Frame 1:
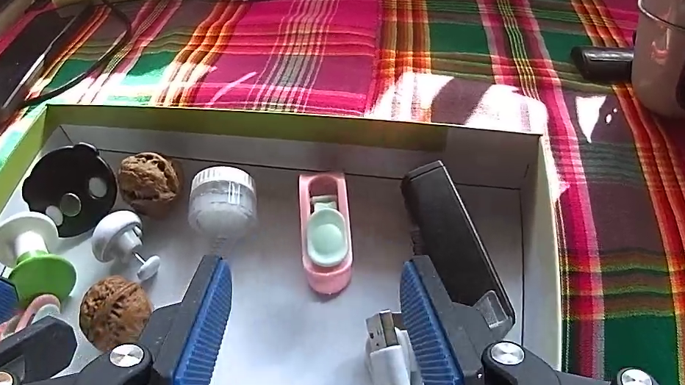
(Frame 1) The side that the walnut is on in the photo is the left.
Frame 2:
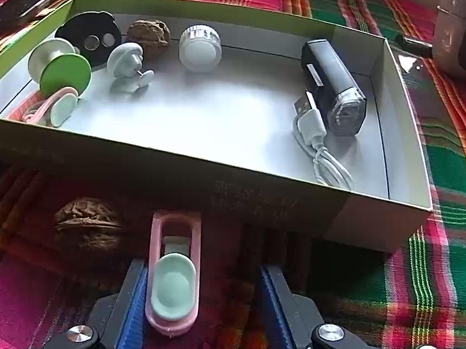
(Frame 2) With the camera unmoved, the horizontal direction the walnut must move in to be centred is right.
